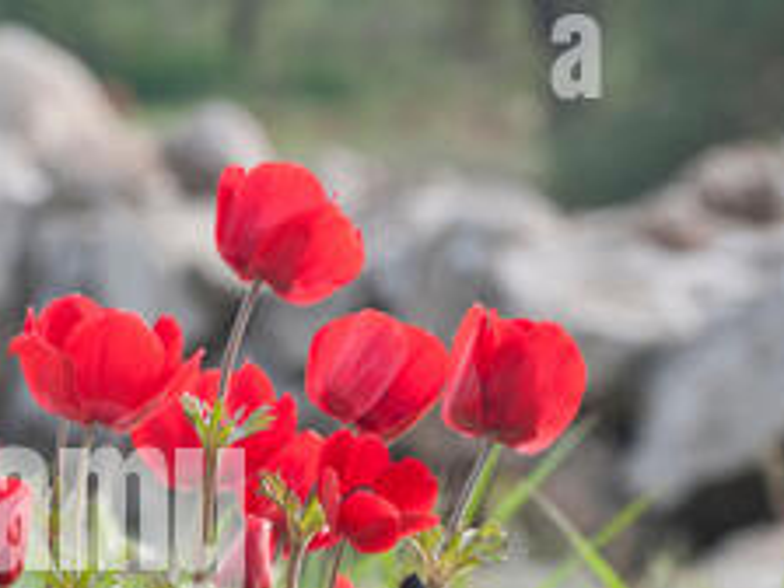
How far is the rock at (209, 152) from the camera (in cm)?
1087.5
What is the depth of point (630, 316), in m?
6.86
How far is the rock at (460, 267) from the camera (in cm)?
721.9
